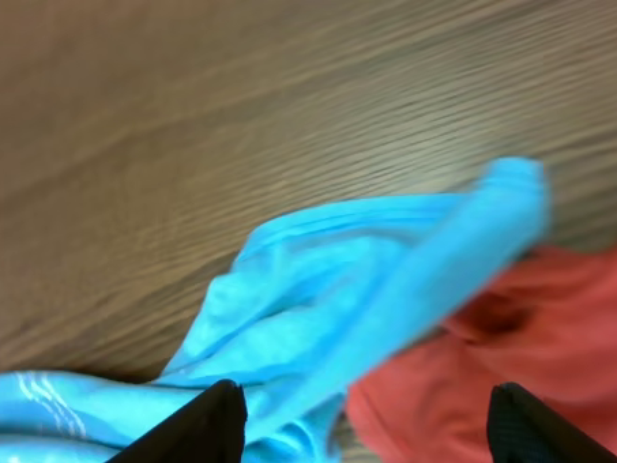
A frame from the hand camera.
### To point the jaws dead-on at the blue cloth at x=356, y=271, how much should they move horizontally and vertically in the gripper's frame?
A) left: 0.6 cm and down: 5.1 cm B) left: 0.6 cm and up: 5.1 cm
A) left: 0.6 cm and down: 5.1 cm

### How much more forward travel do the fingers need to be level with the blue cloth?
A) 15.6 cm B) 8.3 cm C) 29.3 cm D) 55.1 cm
A) 15.6 cm

